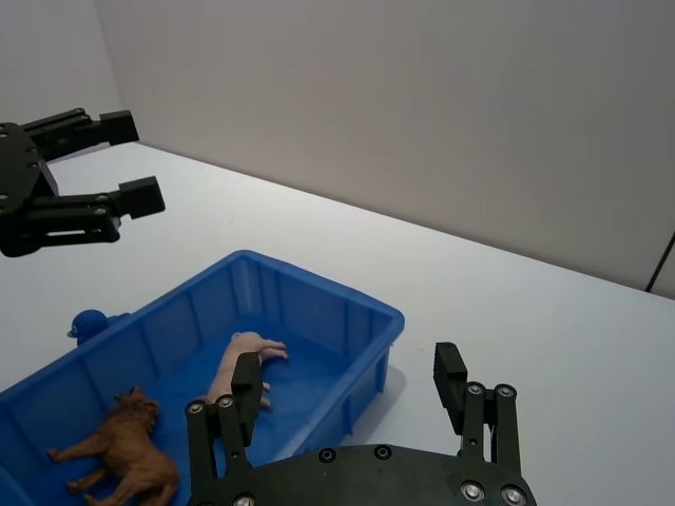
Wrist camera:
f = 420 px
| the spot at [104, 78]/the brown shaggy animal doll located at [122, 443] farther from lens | the spot at [104, 78] |
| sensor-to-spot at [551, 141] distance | 45 cm |
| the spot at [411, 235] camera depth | 56 cm |
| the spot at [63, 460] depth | 26 cm |
